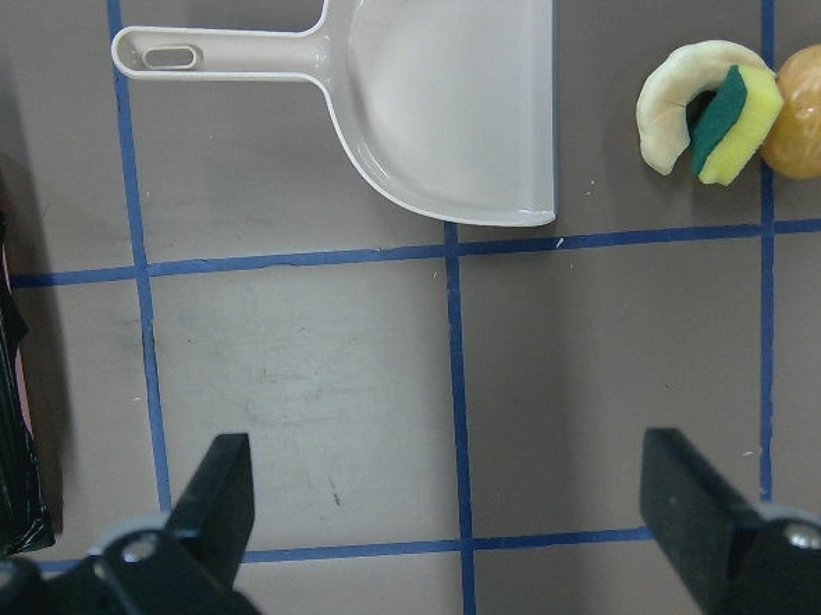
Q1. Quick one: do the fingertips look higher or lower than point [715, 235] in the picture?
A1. Lower

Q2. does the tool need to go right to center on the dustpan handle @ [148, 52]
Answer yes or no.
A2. No

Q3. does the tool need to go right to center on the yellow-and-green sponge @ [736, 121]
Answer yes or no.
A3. Yes

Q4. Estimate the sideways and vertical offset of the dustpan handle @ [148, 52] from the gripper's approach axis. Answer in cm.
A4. Left: 17.1 cm, then up: 12.5 cm

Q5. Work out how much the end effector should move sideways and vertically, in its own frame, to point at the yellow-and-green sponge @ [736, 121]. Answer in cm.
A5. Right: 20.2 cm, then up: 8.4 cm

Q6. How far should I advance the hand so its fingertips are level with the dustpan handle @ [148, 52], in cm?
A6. Approx. 26.6 cm

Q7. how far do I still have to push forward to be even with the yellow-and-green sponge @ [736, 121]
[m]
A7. Approx. 0.292 m

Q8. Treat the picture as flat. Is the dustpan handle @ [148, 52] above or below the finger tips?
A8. Above

